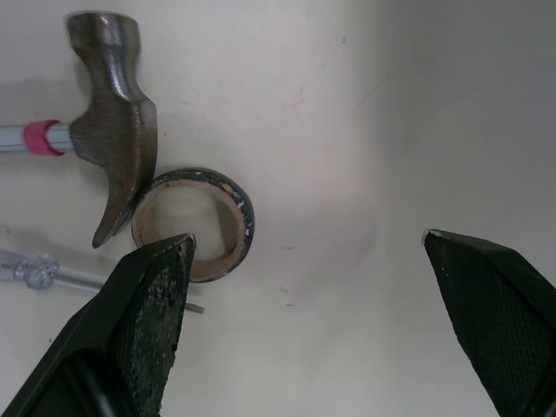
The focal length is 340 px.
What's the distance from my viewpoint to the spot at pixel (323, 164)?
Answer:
4.6 inches from the camera.
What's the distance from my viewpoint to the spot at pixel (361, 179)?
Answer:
4.7 inches from the camera.
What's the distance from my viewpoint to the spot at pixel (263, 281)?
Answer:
5.4 inches from the camera.
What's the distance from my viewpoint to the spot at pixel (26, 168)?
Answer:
4.5 inches from the camera.
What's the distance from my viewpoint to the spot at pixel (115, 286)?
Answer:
2.6 inches from the camera.
